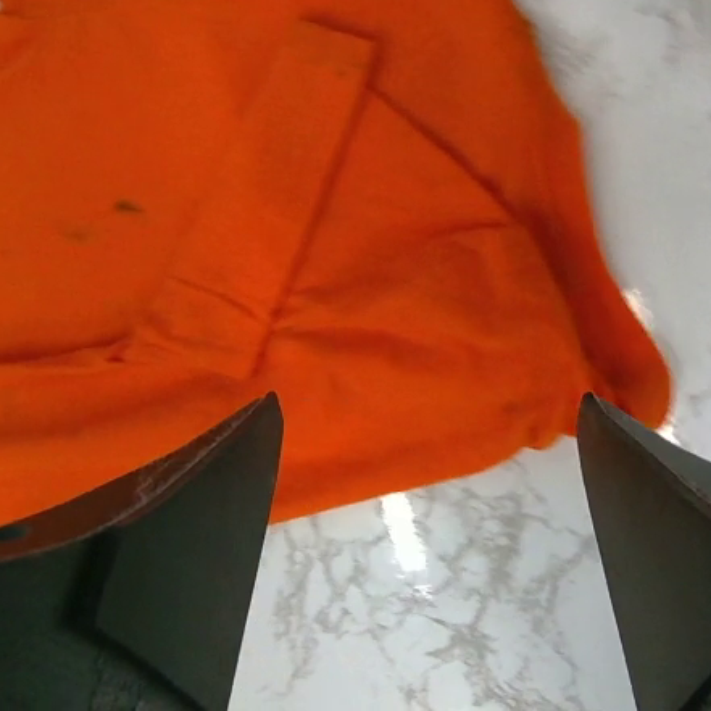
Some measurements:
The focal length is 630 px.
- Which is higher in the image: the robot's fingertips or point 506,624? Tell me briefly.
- In the image, the robot's fingertips appear higher than point 506,624.
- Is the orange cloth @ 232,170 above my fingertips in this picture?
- Yes.
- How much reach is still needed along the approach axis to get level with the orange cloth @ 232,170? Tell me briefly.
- Along the gripper's pointing direction, the orange cloth @ 232,170 lies ahead of the fingertips by 16.2cm.
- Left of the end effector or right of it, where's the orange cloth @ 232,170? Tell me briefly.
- Horizontally, the orange cloth @ 232,170 is offset from the gripper to the left.
